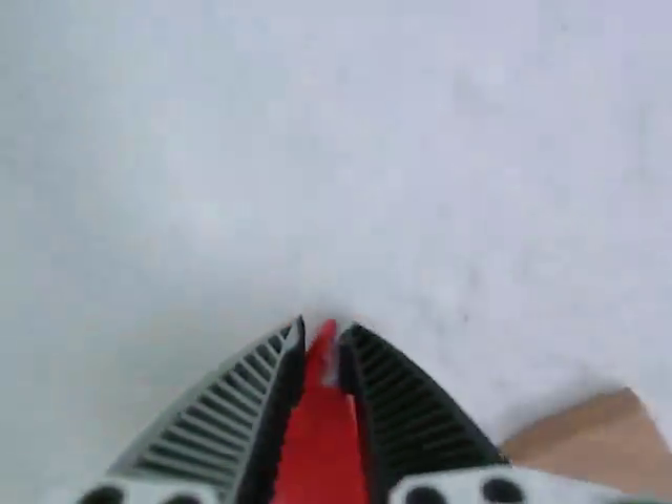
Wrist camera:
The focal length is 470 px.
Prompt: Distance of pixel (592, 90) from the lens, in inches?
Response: Its depth is about 3.7 in.

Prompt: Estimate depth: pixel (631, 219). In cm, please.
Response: Close to 10.3 cm.

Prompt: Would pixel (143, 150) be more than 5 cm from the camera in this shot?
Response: Yes.

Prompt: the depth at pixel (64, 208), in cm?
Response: The camera is 11.2 cm from pixel (64, 208).

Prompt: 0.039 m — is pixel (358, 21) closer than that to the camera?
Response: No.

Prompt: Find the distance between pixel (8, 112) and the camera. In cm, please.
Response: It's about 10.6 cm away.

